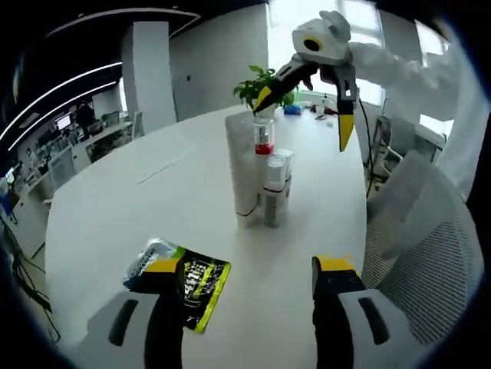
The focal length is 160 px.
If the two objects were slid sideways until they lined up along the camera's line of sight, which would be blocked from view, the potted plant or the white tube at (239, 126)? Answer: the potted plant
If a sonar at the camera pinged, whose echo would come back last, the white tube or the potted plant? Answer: the potted plant
